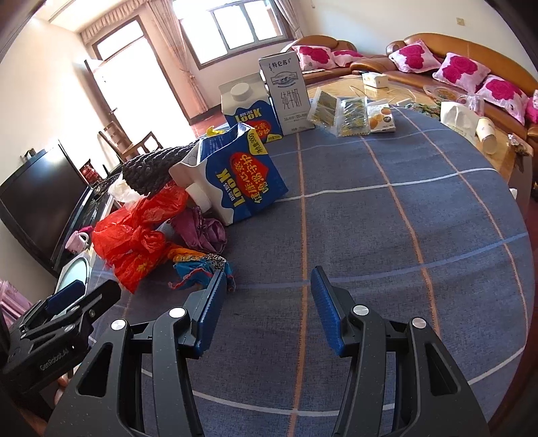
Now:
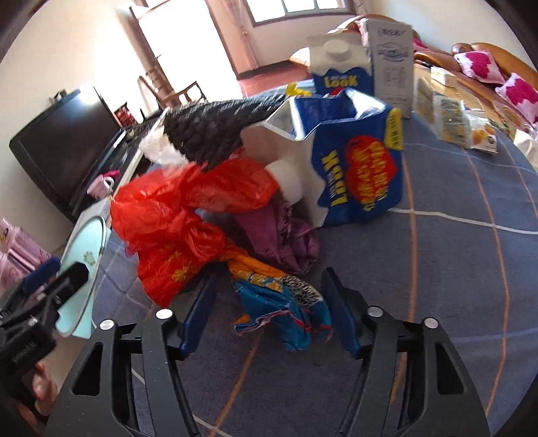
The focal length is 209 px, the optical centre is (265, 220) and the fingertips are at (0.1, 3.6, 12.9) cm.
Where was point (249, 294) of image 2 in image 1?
[181, 266]
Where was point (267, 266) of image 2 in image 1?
[194, 251]
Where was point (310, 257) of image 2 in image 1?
[221, 242]
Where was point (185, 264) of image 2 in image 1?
[145, 261]
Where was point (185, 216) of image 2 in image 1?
[140, 229]
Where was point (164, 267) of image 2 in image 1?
[131, 265]
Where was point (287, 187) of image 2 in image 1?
[199, 199]
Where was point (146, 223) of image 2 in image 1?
[117, 239]
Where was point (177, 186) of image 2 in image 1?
[134, 212]
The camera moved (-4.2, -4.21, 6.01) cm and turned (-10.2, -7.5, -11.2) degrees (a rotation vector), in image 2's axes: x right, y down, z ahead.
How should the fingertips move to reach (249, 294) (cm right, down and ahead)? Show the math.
Match in image 1: (181, 266)
Lens distortion: small
Corrected for the turn = (181, 266) rotated by (10.2, 7.5, 11.2) degrees = (209, 214)
Parallax in y = 214 − 294 = -80 px
Pixels from centre = 214 − 220 = -6 px
Depth = (focal length × move down − pixels from centre × move ahead) ÷ parallax = (209 × (-4.21) − (-6) × 6.01) ÷ (-80) = (-879.89 − (-36.06)) ÷ (-80) = -843.83 ÷ (-80) = 10.5 cm
Right of the camera ≈ -0.9 cm
Down from the camera ≈ 3.9 cm
From the fingertips = (right, down, depth) − fingertips = (-0.9, 3.9, 10.5) − (0.1, 3.6, 12.9) = (-1.0, 0.3, -2.4) cm
Between the fingers? yes
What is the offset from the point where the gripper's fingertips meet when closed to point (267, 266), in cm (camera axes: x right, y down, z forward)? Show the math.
Match in image 1: (194, 251)
Lens distortion: small
Corrected for the turn = (194, 251) rotated by (10.2, 7.5, 11.2) degrees = (223, 202)
Parallax in y = 202 − 266 = -64 px
Pixels from centre = 202 − 220 = -18 px
Depth = (focal length × move down − pixels from centre × move ahead) ÷ parallax = (209 × (-4.21) − (-18) × 6.01) ÷ (-64) = (-879.89 − (-108.18)) ÷ (-64) = -771.71 ÷ (-64) = 12.1 cm
Right of the camera = (x − centre x) × depth ÷ focal length = (267 − 265) × 12.1 ÷ 209 = 0.1 cm
Down from the camera = (y − centre y) × depth ÷ focal length = (266 − 220) × 12.1 ÷ 209 = 2.7 cm
From the fingertips = (right, down, depth) − fingertips = (0.1, 2.7, 12.1) − (0.1, 3.6, 12.9) = (0.0, -0.9, -0.8) cm
Between the fingers? maybe
